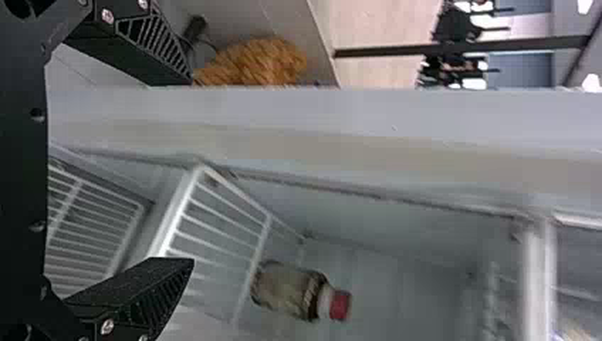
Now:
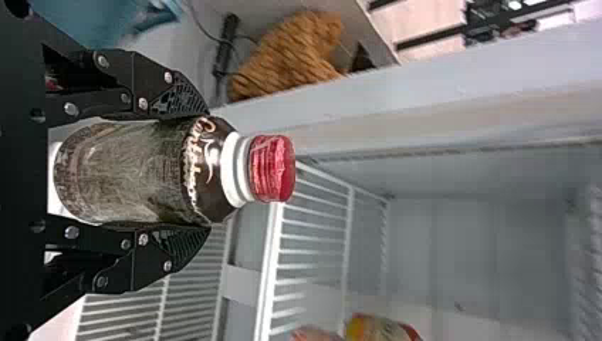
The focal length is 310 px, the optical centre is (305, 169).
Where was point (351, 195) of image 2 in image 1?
[267, 223]
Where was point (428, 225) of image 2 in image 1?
[339, 272]
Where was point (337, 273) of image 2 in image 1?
[231, 308]
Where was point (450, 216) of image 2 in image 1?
[363, 268]
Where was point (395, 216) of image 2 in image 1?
[309, 257]
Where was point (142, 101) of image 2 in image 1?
moved
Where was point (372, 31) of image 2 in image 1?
[332, 77]
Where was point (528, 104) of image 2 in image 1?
[456, 158]
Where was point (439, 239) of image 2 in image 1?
[347, 289]
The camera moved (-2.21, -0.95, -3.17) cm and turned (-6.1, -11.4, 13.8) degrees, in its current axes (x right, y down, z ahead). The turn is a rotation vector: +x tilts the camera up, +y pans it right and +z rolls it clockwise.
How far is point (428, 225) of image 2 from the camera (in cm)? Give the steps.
Same point in image 1: (339, 272)
Lens distortion: small
Corrected for the turn = (339, 272) rotated by (6.1, 11.4, -13.8) degrees = (422, 222)
Disparity in x = 422 − 428 = -6 px, too small to triangulate
Estimated depth ≈ 56.8 cm
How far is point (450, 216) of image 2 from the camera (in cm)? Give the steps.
Same point in image 1: (363, 268)
Lens distortion: small
Corrected for the turn = (363, 268) rotated by (6.1, 11.4, -13.8) degrees = (447, 213)
Disparity in x = 447 − 450 = -3 px, too small to triangulate
Estimated depth ≈ 54.9 cm
